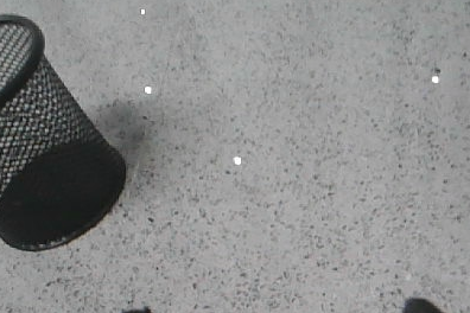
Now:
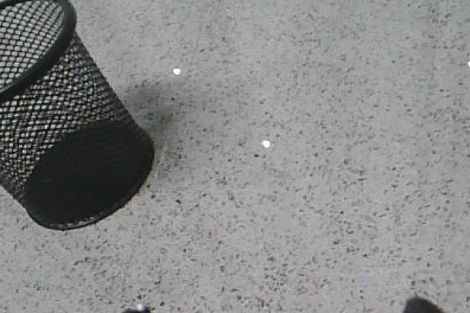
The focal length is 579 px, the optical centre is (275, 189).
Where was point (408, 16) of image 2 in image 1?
[374, 33]
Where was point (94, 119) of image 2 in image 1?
[64, 140]
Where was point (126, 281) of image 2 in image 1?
[98, 301]
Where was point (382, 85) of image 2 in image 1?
[350, 101]
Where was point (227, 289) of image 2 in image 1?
[199, 306]
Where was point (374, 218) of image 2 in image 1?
[343, 232]
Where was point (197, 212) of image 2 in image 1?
[169, 230]
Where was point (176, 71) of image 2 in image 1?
[147, 90]
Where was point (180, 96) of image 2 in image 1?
[152, 115]
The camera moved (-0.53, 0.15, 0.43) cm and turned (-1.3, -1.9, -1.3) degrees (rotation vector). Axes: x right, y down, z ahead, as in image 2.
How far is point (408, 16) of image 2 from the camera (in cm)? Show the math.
Same point in image 1: (374, 33)
Lens distortion: small
Corrected for the turn = (374, 33) rotated by (1.3, 1.9, 1.3) degrees = (398, 20)
Shift in x = 398 - 408 = -10 px
Pixels from centre = 398 - 275 = 123 px
Depth = (focal length × move right - pixels from centre × move ahead) / shift = (579 × (-0.53) - 123 × 0.43) / (-10) = (-306.87 - 52.89) / (-10) = -359.76 / (-10) = 36.0 cm
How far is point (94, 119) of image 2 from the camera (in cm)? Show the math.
Same point in image 1: (64, 140)
Lens distortion: small
Corrected for the turn = (64, 140) rotated by (1.3, 1.9, 1.3) degrees = (86, 123)
Shift in x = 86 - 94 = -8 px, too small to triangulate
Estimated depth ≈ 30.4 cm
